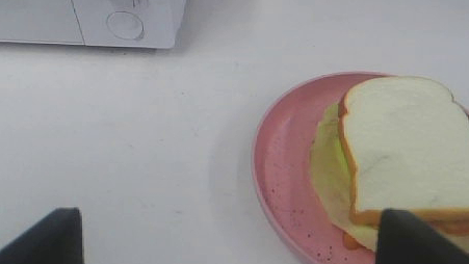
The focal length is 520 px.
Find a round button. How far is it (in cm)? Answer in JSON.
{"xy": [126, 26], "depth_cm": 51.2}
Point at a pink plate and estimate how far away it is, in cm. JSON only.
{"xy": [295, 212], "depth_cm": 42.4}
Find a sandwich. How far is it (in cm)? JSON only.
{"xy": [394, 146], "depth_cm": 40.4}
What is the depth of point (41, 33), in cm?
52.8
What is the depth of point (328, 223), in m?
0.416
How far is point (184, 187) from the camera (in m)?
0.445
